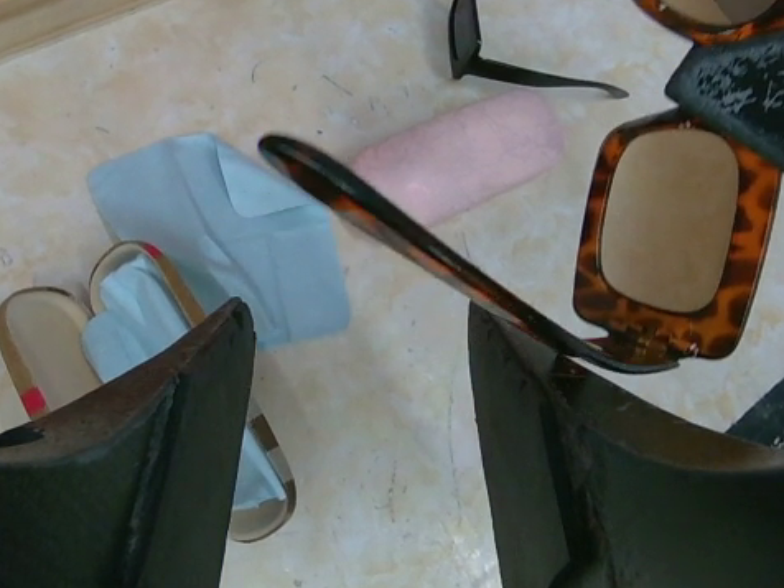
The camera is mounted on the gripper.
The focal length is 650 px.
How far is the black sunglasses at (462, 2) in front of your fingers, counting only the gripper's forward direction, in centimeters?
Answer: 33.3
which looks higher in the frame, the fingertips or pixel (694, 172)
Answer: pixel (694, 172)
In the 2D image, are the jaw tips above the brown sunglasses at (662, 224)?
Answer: no
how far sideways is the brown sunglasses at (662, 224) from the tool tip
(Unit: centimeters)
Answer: 7.8 right
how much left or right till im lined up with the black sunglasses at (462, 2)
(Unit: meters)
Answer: 0.069 right
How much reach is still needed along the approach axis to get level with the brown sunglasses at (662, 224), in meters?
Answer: 0.028
